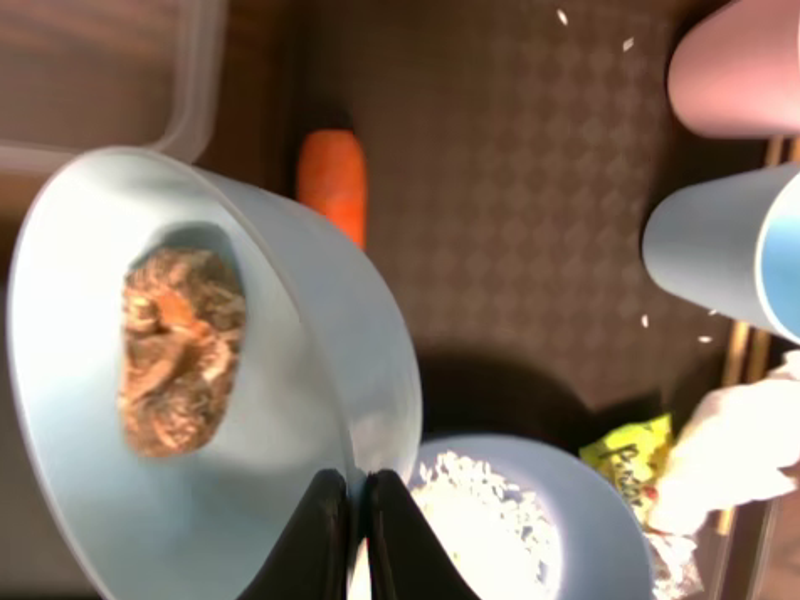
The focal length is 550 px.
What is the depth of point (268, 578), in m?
0.060
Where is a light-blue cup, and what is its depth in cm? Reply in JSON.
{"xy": [787, 249], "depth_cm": 24.7}
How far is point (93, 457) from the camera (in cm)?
14.7
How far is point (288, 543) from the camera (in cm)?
6.8
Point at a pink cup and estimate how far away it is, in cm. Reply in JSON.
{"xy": [780, 66], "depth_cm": 20.3}
